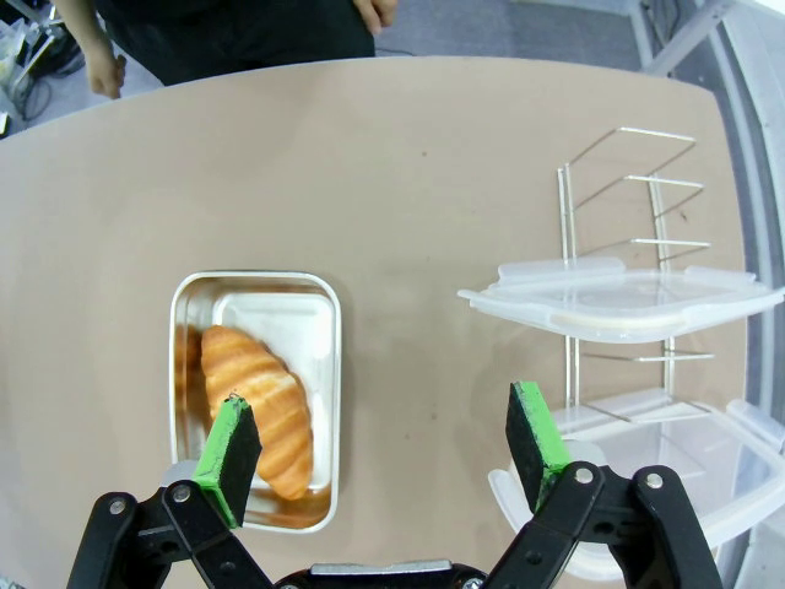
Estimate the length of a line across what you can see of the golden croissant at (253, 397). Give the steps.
Physical size: about 13.4 cm
Edges: (203, 335), (312, 469)
Size in the image = sqrt((312 - 203)^2 + (469 - 335)^2) = 173 px
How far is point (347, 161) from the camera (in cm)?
35.2
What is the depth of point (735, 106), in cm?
118.6
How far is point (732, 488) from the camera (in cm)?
20.1
